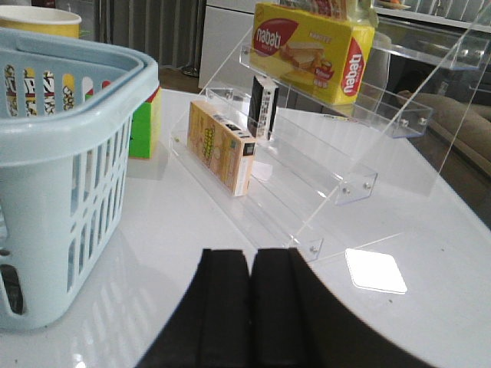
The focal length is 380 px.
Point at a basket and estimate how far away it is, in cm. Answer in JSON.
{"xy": [64, 159], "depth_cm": 21.5}
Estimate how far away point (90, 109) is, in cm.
21.9
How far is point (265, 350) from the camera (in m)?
0.074
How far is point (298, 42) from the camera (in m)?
0.483
